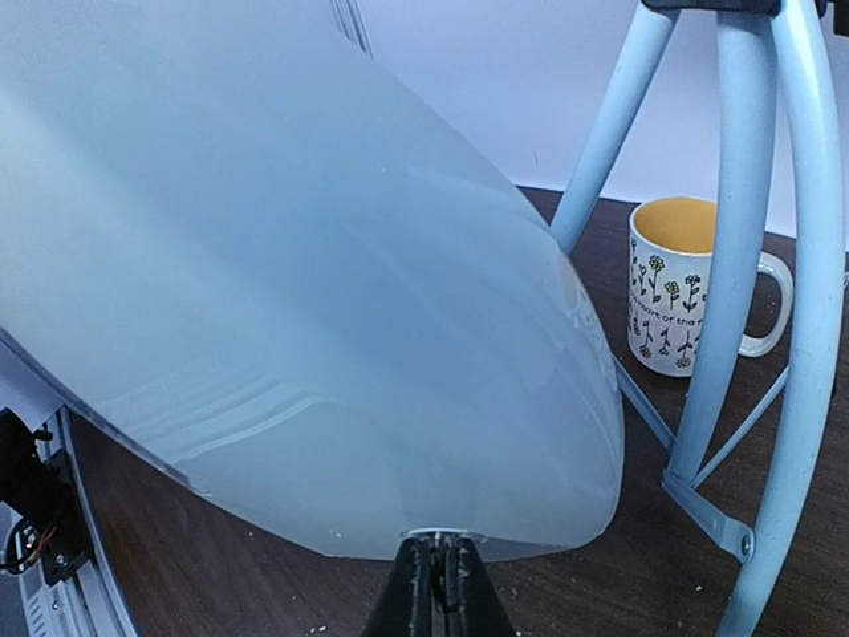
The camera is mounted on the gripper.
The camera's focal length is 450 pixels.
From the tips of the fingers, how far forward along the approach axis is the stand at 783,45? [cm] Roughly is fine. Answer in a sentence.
Measured along the approach axis, the fingertips are short of the stand at 783,45 by 3 cm.
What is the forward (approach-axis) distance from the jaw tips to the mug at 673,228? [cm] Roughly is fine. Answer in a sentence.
Along the gripper's pointing direction, the mug at 673,228 lies ahead of the fingertips by 25 cm.
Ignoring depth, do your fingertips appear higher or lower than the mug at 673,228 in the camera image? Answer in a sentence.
The fingertips are lower in the camera image.
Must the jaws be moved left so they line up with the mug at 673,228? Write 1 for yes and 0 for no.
0
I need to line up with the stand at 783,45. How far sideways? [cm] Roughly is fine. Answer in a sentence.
Compared with the fingertips, the stand at 783,45 sits off to the side by 8 cm right.
